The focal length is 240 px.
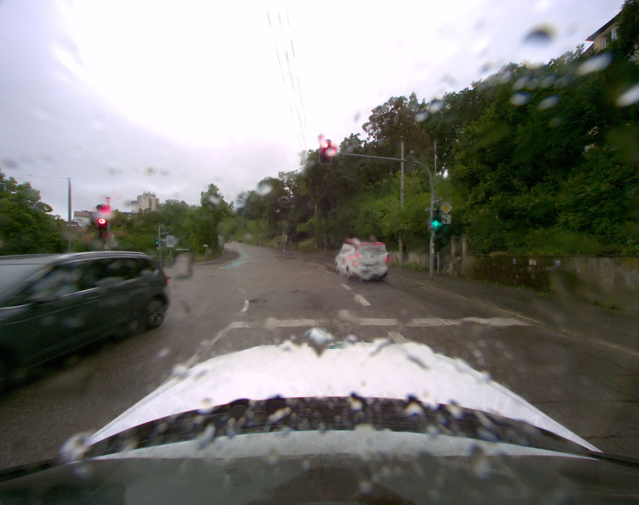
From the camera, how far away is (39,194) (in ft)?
79.2

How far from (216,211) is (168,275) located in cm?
3611

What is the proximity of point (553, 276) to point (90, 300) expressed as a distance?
36.2 ft

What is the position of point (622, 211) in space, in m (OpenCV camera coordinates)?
(7.37, -0.97, 5.90)

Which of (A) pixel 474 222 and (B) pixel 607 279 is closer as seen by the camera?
(B) pixel 607 279

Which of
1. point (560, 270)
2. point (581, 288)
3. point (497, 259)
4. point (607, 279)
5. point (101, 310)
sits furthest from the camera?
point (497, 259)

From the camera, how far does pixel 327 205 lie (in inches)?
1479

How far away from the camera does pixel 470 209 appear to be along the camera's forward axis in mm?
11058

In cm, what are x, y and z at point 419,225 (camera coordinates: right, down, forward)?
(601, -158, 1508)

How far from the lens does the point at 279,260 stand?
1132 inches

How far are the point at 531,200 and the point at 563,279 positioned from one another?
2.85 meters

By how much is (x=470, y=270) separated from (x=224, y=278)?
13.3 meters

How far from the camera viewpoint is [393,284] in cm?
1106

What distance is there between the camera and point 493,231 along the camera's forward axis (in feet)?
32.0

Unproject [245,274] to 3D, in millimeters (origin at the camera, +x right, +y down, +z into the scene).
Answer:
(-5395, 1606, 16355)

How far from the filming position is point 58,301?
3.24 metres

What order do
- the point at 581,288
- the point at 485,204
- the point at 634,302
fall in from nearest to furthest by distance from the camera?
the point at 634,302 < the point at 581,288 < the point at 485,204

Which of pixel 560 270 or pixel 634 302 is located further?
pixel 560 270

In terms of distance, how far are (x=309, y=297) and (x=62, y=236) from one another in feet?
99.4

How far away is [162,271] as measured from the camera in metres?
5.55

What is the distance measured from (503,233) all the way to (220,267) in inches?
890

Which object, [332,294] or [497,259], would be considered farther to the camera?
[497,259]

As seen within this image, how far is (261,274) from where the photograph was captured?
1615 cm
